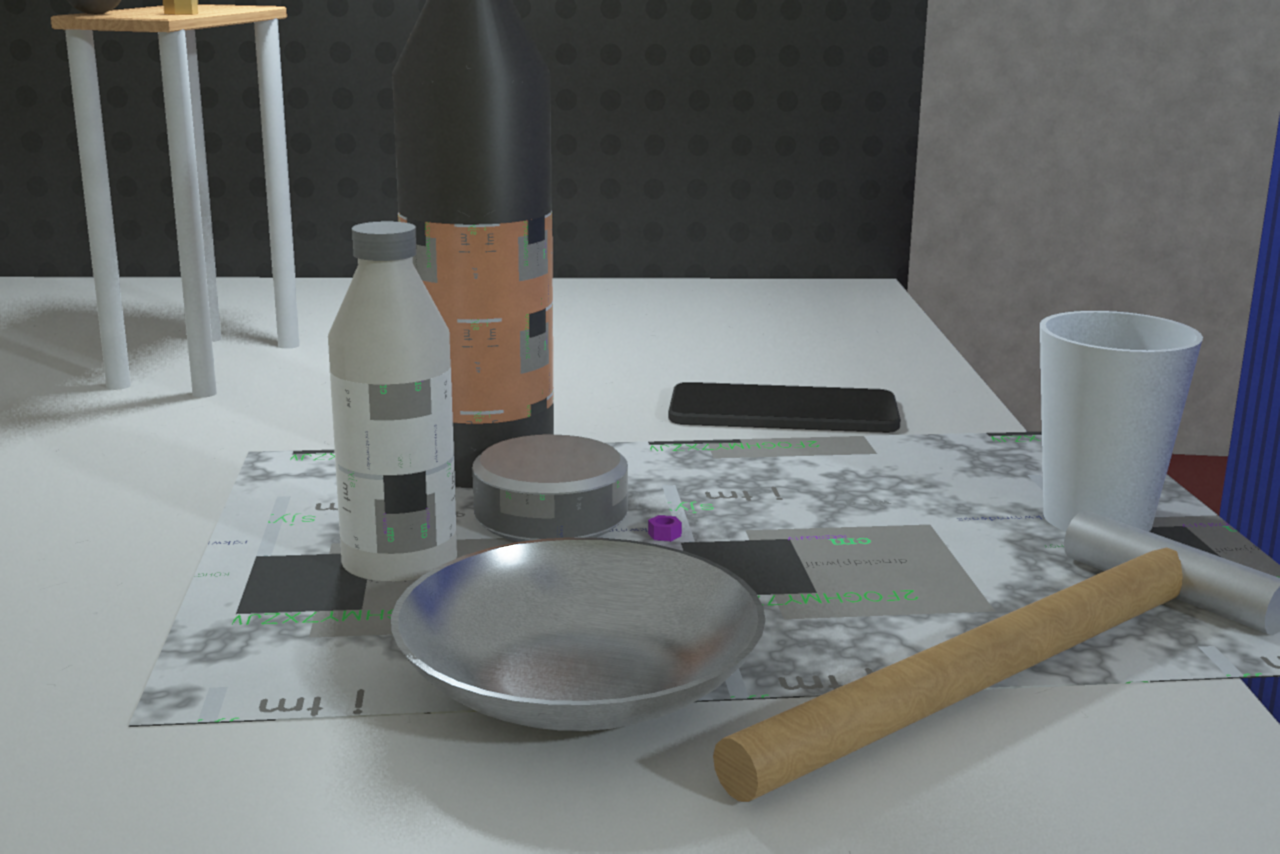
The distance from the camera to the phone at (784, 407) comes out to 97.4 cm.
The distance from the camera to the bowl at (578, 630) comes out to 67.1 cm.
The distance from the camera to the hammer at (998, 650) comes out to 62.0 cm.
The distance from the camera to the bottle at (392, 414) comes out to 70.0 cm.
